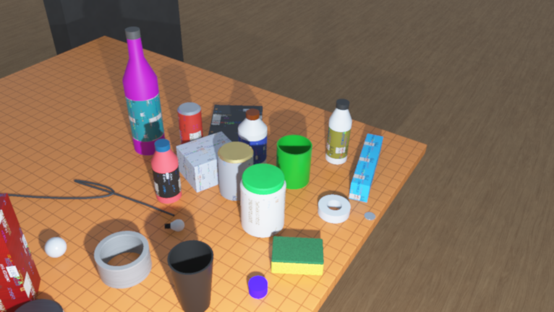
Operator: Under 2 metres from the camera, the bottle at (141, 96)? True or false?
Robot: True.
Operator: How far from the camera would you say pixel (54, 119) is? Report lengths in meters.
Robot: 1.298 metres.
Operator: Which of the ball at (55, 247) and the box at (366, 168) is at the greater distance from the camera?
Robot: The box.
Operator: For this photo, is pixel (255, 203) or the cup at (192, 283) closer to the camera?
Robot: The cup at (192, 283).
